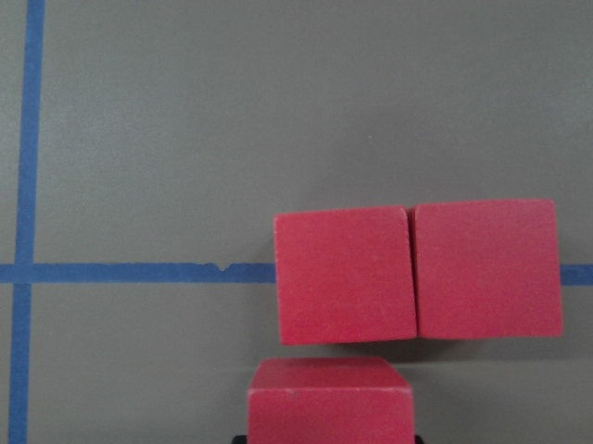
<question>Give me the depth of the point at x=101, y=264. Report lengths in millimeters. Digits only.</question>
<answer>217</answer>
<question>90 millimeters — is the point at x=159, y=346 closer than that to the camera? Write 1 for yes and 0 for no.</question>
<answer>0</answer>
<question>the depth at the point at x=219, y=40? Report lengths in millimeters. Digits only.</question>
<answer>222</answer>
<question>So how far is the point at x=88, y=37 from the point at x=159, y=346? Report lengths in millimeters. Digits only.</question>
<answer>166</answer>
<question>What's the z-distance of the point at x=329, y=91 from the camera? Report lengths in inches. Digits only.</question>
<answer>8.5</answer>
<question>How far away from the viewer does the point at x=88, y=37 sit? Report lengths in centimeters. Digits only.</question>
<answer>22.7</answer>
